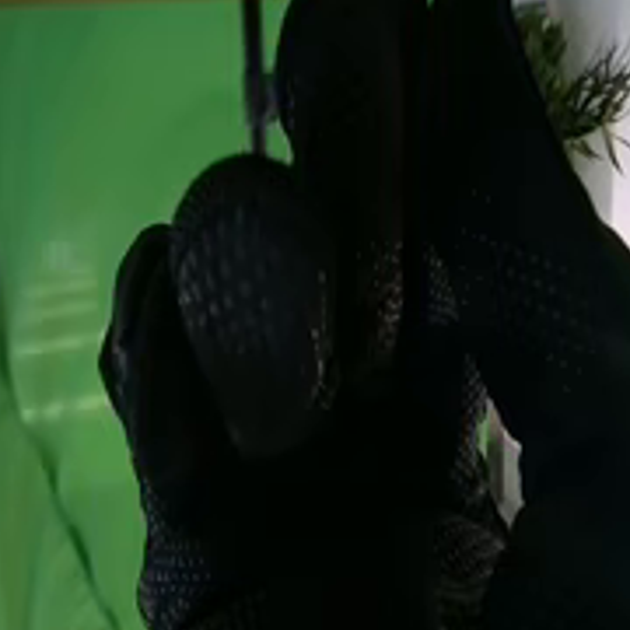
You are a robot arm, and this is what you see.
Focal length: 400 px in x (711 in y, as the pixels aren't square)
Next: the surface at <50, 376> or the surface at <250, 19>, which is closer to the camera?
surface at <250, 19>

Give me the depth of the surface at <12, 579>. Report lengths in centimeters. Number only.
121.2

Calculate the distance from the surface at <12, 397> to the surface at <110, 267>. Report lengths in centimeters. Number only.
34.3

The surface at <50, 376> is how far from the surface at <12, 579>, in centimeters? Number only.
36.7

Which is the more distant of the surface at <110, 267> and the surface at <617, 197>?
surface at <617, 197>

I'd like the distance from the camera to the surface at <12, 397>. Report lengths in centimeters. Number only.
116.3

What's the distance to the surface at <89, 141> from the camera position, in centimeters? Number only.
113.2

